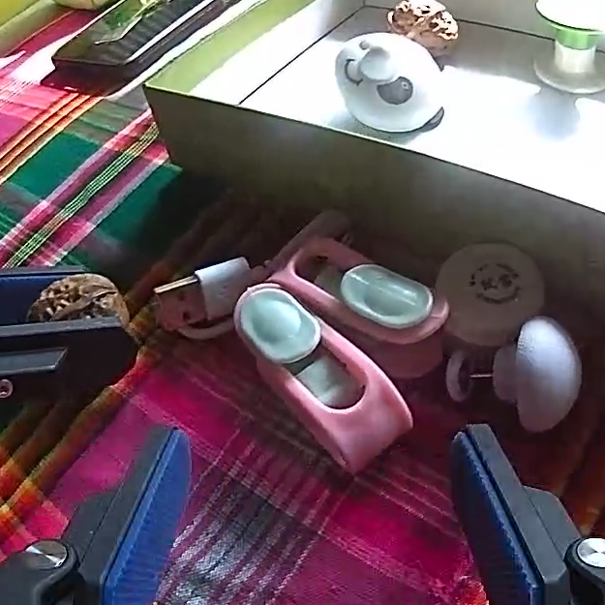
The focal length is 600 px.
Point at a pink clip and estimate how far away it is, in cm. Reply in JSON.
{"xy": [407, 353], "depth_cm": 13.7}
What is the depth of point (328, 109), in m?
0.224
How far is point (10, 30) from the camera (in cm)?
39.1
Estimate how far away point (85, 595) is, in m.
0.070
